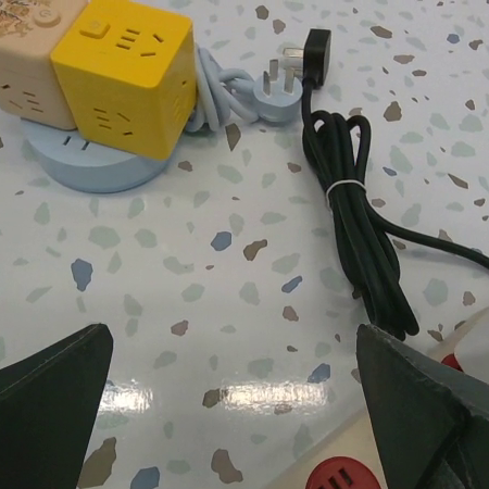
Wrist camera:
Query: Does moving the white plug at (276, 89) rightward, as the camera sees it, eat into the gap between it and the yellow cube socket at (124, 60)?
Result: no
Query: Would moving the gripper rightward in the image take it from the yellow cube socket toward the white plug at (276, 89)?
Result: yes
Query: Were the two exactly the same model, which would appear bigger in this gripper's view, the yellow cube socket or the black plug at (315, 57)?
Result: the yellow cube socket
